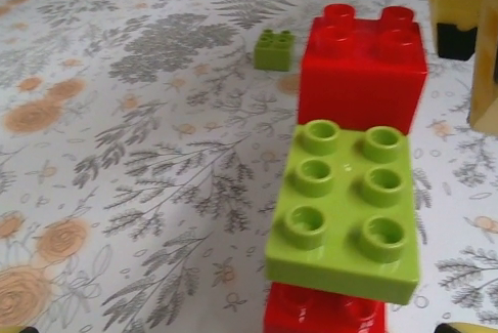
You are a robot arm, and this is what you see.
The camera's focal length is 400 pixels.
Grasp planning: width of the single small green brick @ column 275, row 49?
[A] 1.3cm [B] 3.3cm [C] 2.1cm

[B]

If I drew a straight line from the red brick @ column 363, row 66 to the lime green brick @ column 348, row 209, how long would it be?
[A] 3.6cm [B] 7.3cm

[A]

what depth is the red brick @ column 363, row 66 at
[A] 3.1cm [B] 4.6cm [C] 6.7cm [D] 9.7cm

[D]

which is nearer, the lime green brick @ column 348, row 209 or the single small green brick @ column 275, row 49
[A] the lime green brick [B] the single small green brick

[A]

